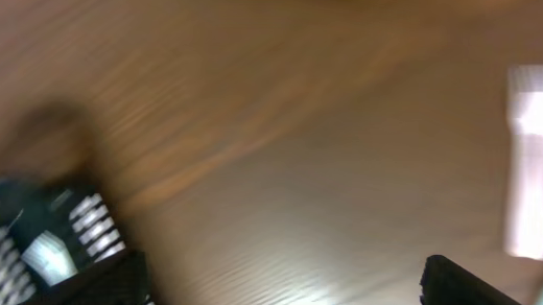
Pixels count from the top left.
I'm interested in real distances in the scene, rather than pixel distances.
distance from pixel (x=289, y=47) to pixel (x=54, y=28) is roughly 228 millimeters
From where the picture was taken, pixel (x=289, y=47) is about 297 millimeters away.
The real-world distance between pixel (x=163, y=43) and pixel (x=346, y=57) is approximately 167 millimeters.
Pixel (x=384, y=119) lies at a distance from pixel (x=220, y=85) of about 149 millimeters.
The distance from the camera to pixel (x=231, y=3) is 302 millimeters.
